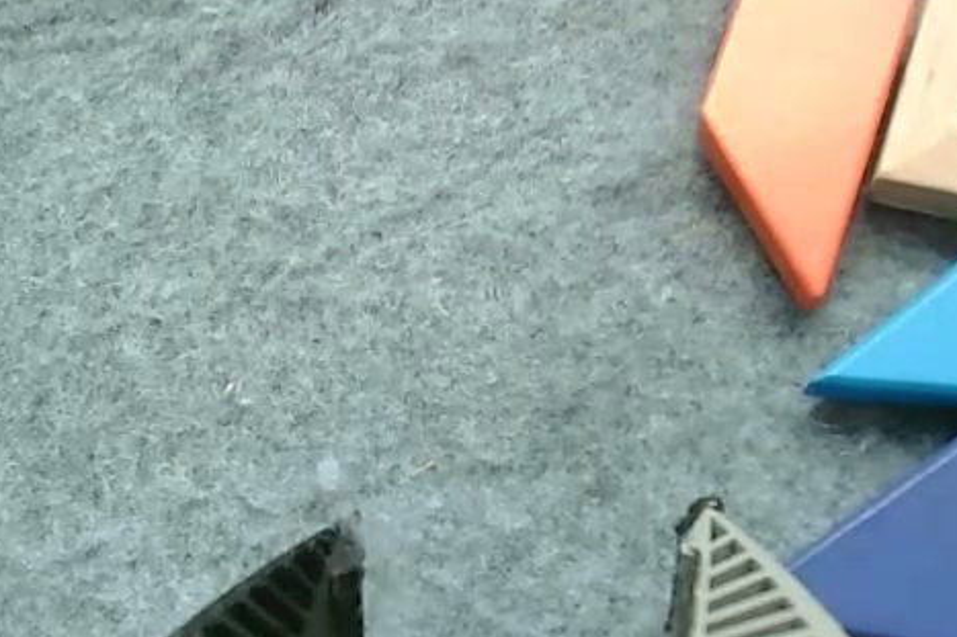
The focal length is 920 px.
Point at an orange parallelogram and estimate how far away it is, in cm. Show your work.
Pixel: (816, 33)
Opposite edges: (711, 75), (877, 127)
Size in pixels = sqrt((877 - 711)^2 + (127 - 75)^2) = 174 px
Real size: about 2.5 cm
Distance = focal length * real size / size in pixels = 920 * 2.5 / 174 = 13.2 cm
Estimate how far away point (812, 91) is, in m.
0.139
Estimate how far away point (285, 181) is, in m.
0.172
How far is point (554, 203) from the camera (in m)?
0.157
